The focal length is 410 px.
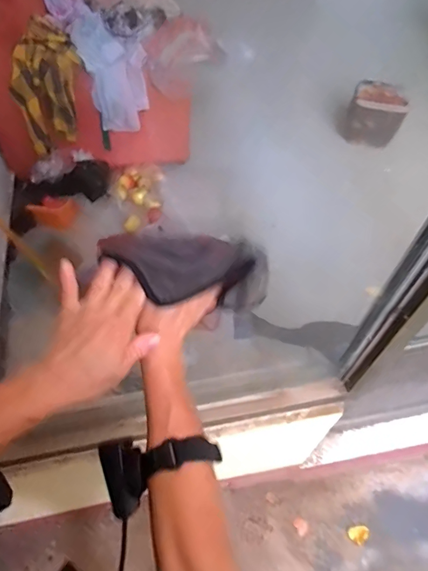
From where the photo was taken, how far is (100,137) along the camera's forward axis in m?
1.79

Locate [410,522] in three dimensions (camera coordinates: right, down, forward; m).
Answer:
(0.637, 0.769, 1.409)

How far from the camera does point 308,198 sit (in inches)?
86.93

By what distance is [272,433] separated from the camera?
50.34 inches

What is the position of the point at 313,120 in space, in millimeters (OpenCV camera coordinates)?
(522, -869, 2173)

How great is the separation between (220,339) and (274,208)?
95.5cm

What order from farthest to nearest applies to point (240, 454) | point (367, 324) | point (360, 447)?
point (360, 447)
point (240, 454)
point (367, 324)

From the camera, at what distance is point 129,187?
1.90 meters

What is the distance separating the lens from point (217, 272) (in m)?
0.43

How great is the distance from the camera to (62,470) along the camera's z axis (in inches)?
50.40

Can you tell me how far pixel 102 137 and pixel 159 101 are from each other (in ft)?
0.98

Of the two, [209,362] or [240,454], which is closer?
[240,454]

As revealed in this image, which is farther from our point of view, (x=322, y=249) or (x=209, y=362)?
(x=322, y=249)

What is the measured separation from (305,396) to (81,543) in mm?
844

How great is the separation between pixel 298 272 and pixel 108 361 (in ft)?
6.16

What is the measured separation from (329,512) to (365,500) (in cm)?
12.6

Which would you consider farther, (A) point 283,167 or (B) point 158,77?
(A) point 283,167

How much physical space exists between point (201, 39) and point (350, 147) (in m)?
0.96

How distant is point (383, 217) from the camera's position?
2.15 metres

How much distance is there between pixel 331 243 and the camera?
2.15 metres

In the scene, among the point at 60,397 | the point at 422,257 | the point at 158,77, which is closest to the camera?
the point at 60,397

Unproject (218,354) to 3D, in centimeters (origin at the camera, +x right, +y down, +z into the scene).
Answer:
(1.6, 26.3, 159.0)

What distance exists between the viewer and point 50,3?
2.19 meters
